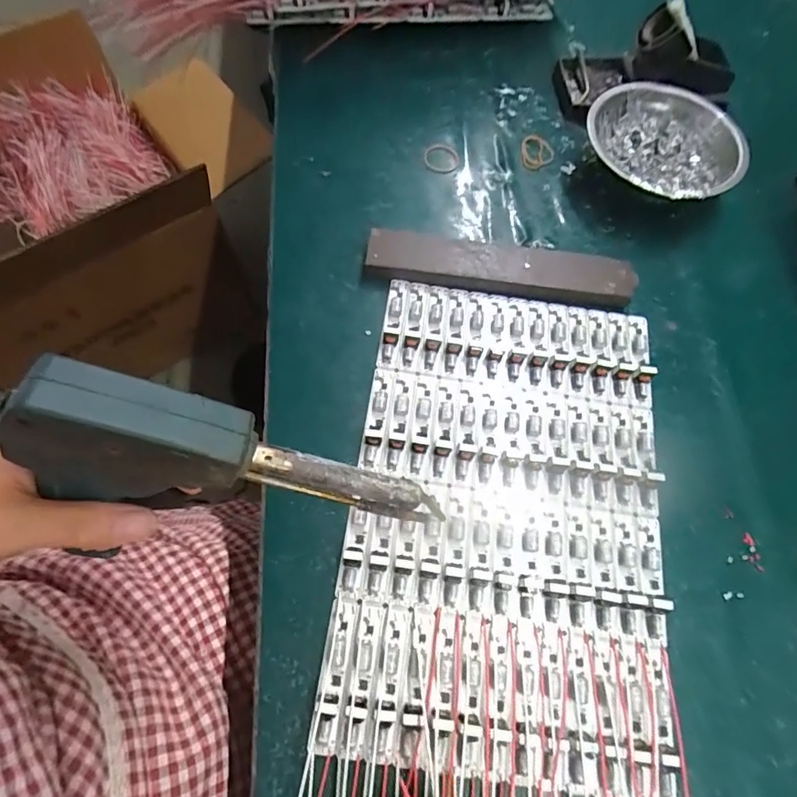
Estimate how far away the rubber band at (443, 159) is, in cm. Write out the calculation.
Edge pixels: (423, 160), (459, 160)
Actual span ≈ 3.2 cm
Apparent span = 459 - 423 = 36 px
Focal length ≈ 490 px
Distance from the camera = focal length * actual span / apparent span = 490 * 3.2 / 36 = 43.6 cm
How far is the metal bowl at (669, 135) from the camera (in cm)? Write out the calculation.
Edge pixels: (589, 109), (747, 172)
Actual span ≈ 14.0 cm
Apparent span = sqrt((747 - 589)^2 + (172 - 109)^2) = 170 px
Distance from the camera = focal length * actual span / apparent span = 490 * 14.0 / 170 = 40.4 cm
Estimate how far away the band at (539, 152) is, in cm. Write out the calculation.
Edge pixels: (533, 133), (533, 170)
Actual span ≈ 3.3 cm
Apparent span = 170 - 133 = 37 px
Distance from the camera = focal length * actual span / apparent span = 490 * 3.3 / 37 = 43.7 cm
